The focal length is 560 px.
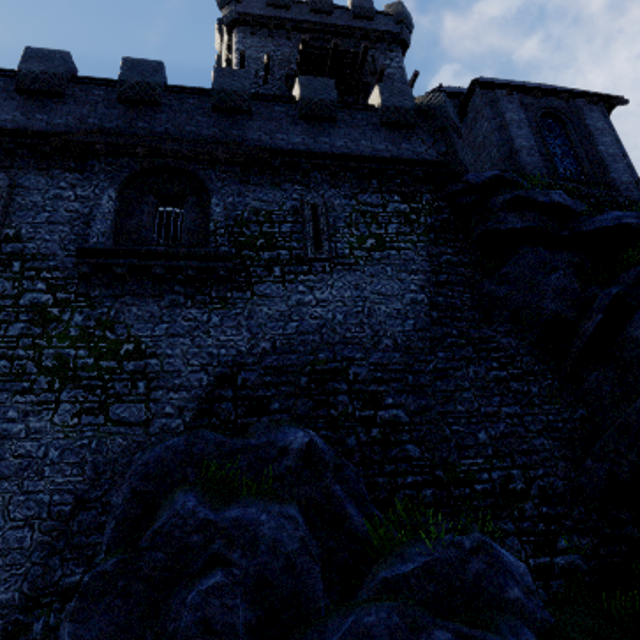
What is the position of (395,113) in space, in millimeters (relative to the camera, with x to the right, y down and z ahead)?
(2826, -7626, 19985)

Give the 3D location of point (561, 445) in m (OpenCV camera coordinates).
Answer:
(6.37, 3.21, 14.71)

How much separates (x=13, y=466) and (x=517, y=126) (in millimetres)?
20112

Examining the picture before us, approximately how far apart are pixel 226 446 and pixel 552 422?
28.8 feet

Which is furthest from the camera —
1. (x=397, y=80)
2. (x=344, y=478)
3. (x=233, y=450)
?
(x=397, y=80)

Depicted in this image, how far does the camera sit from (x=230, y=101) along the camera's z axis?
62.2 feet

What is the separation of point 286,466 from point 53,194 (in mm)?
11181

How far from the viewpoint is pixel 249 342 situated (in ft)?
51.4

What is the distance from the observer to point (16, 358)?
1453 centimetres

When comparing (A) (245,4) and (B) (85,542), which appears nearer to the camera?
(B) (85,542)

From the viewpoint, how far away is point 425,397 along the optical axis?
50.0 ft

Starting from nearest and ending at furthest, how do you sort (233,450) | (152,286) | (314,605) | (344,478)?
1. (314,605)
2. (233,450)
3. (344,478)
4. (152,286)

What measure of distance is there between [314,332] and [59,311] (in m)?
6.77

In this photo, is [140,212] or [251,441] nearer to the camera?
[251,441]

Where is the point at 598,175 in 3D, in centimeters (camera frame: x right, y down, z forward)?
(1102, -576, 2120)

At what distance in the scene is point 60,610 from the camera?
460 inches

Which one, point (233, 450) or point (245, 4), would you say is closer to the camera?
point (233, 450)

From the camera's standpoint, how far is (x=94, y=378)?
1459 cm

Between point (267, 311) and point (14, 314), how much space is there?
644 centimetres

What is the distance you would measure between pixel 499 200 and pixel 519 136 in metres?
5.06

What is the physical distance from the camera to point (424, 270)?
17.8 meters

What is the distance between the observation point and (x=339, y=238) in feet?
58.6

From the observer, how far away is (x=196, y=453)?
11.7 meters
